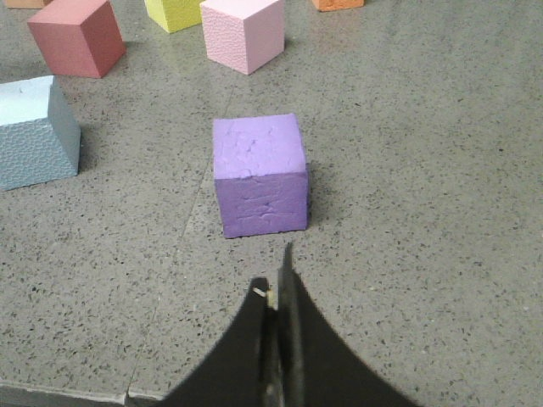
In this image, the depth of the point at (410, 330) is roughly 24 centimetres.
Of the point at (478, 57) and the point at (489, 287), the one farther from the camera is the point at (478, 57).
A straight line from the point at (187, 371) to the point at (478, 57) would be 41 centimetres long.
